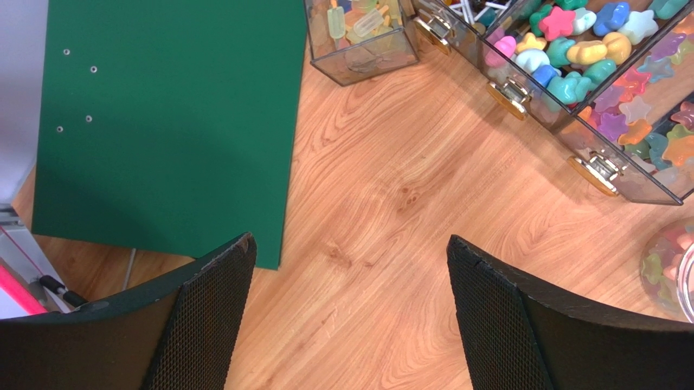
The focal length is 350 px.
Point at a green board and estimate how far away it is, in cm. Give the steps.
Location: (164, 122)
Opposite edges: (40, 116), (294, 135)
Size in pixels = √((294 − 40)² + (135 − 116)²) = 255 px
Real size ≈ 28.0 cm
Distance = focal length × real size ÷ size in pixels = 350 × 28.0 ÷ 255 = 38.4 cm
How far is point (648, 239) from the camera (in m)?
0.263
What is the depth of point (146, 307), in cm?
7.4
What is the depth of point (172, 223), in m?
0.373
